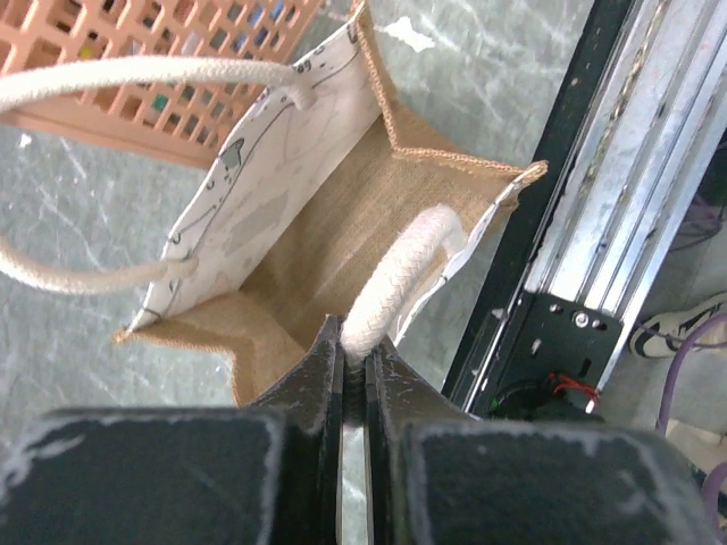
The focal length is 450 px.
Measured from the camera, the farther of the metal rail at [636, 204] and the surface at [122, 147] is the metal rail at [636, 204].
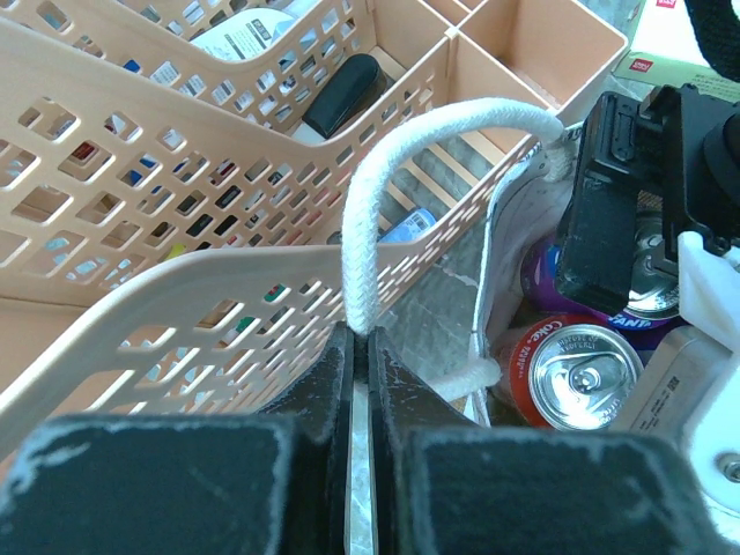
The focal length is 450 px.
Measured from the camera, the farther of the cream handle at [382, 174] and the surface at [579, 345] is the surface at [579, 345].
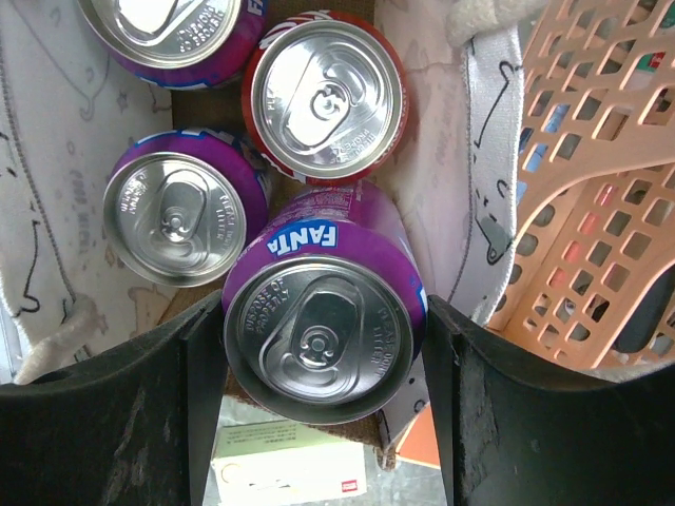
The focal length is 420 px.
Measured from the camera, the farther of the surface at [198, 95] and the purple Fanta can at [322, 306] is the surface at [198, 95].
